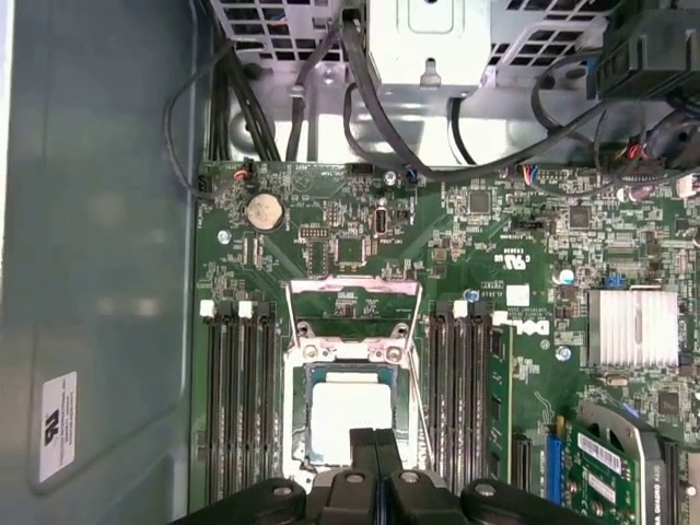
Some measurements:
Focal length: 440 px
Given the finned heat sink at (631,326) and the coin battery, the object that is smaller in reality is the coin battery.
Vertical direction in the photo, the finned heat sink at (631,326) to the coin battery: up.
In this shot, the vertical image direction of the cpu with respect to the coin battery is down.
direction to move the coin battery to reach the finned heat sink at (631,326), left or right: right
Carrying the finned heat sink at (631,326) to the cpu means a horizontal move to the left in the frame.
